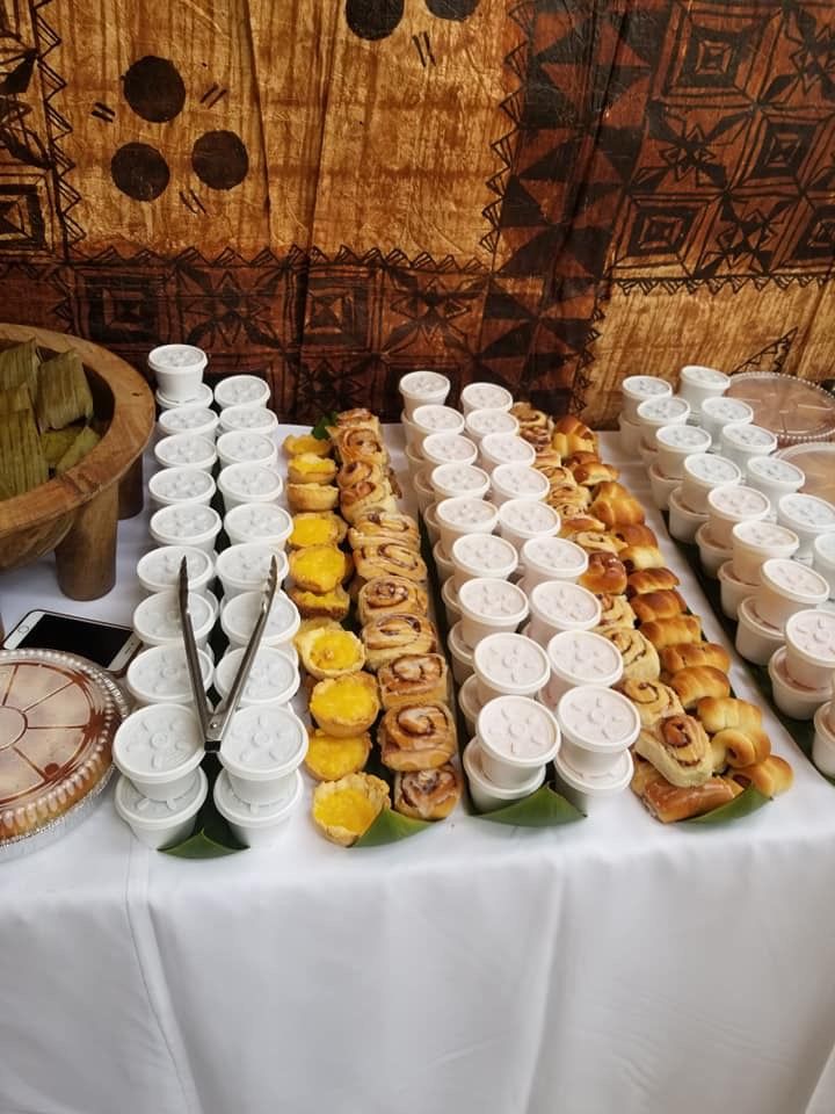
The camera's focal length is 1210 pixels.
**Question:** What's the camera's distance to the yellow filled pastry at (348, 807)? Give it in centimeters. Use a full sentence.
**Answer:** From the lens, the yellow filled pastry at (348, 807) is about 105.5 cm away.

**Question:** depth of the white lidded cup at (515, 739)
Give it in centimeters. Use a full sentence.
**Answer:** The estimated depth of the white lidded cup at (515, 739) from the camera is 104.1 cm.

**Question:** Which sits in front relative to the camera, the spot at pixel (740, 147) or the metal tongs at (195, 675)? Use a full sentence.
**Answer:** Looking at the spot at pixel (740, 147) and the metal tongs at (195, 675), what sits nearer the lens is the metal tongs at (195, 675).

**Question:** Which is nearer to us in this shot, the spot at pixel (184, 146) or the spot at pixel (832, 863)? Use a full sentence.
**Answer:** Between the spot at pixel (184, 146) and the spot at pixel (832, 863), the lens is nearest to the spot at pixel (832, 863).

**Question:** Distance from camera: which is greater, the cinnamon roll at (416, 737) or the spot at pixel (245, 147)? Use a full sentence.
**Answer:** As for the cinnamon roll at (416, 737) and the spot at pixel (245, 147), the farther away is the spot at pixel (245, 147).

